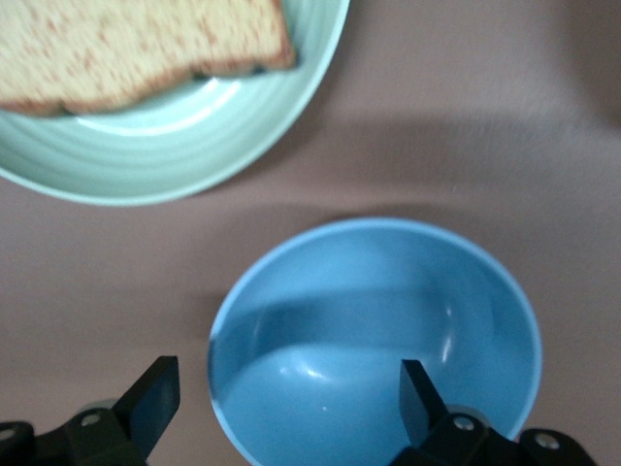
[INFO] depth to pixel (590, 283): 0.200 m
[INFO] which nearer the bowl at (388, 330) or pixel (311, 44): pixel (311, 44)
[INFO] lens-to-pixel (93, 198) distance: 0.160 m
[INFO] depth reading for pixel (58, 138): 0.171 m
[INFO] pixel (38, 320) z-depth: 0.205 m
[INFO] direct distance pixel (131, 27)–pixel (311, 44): 0.071 m
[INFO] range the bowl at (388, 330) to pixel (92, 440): 0.141 m
